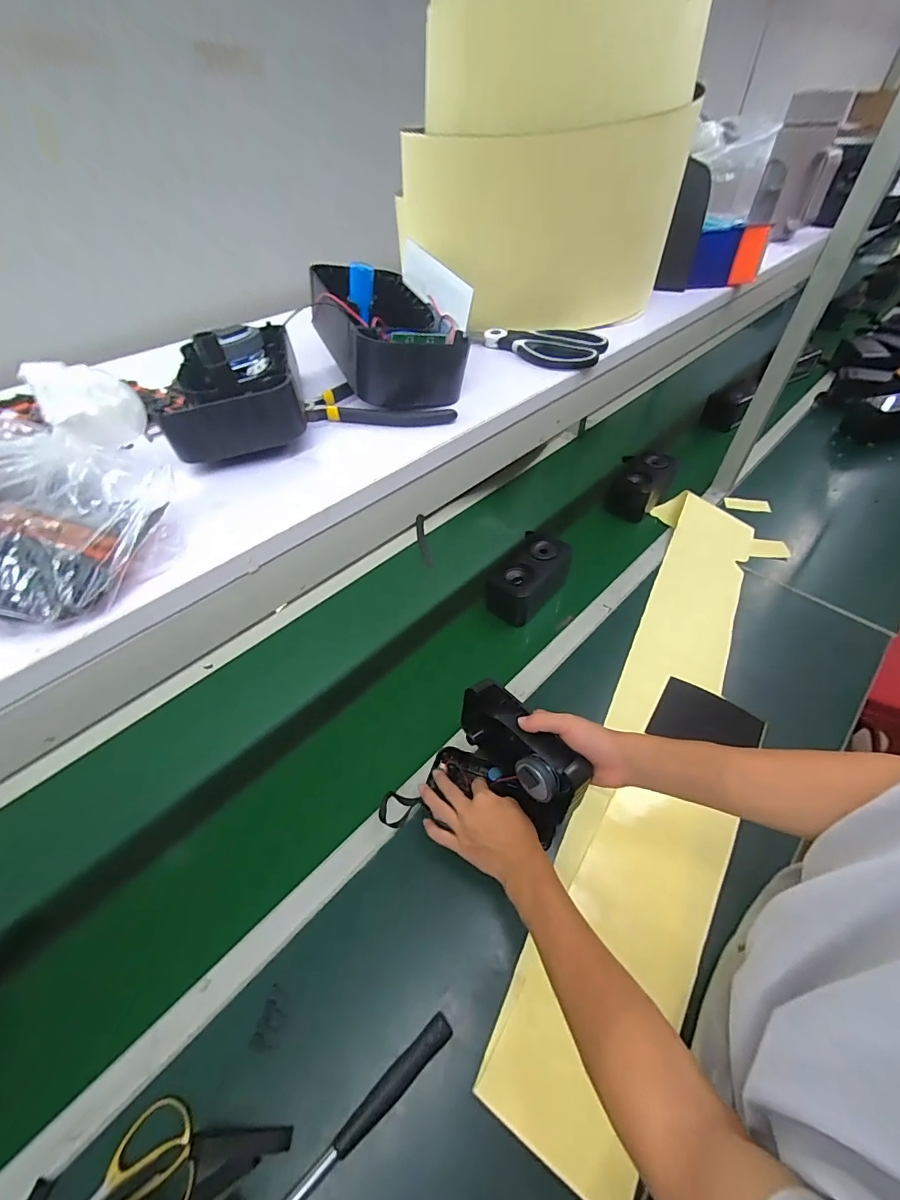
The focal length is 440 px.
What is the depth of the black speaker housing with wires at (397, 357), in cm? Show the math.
Edges: (319, 336), (468, 337)
True size: about 13.4 cm
Size in the image = sqrt((468 - 319)^2 + (337 - 336)^2) = 149 px
Distance = focal length * true size / size in the image = 440 * 13.4 / 149 = 39.6 cm
